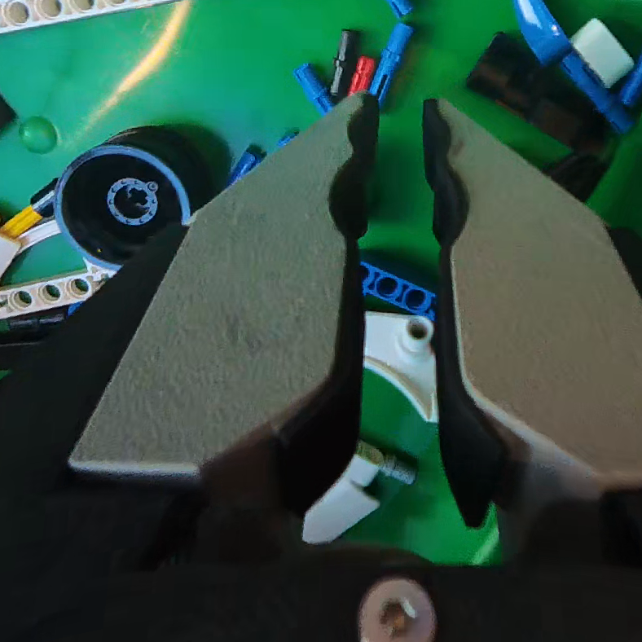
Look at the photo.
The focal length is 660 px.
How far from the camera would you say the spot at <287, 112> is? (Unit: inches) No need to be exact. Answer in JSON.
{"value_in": 6}
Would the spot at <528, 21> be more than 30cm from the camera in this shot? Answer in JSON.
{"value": false}
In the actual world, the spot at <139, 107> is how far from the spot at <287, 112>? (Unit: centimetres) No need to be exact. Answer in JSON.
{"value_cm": 4}
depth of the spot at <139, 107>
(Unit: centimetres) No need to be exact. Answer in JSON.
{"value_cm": 16}
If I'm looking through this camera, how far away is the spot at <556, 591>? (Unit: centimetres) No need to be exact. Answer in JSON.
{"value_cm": 6}
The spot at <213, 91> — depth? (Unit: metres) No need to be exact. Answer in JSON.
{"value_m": 0.16}
